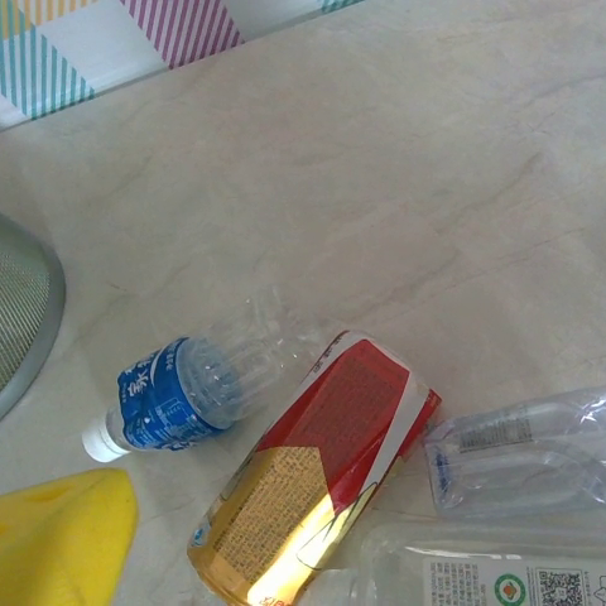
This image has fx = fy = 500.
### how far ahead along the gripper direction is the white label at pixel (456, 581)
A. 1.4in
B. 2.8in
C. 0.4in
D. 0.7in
B

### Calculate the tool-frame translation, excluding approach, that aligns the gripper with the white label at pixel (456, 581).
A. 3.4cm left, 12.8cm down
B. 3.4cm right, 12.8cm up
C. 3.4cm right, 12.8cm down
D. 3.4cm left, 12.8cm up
C

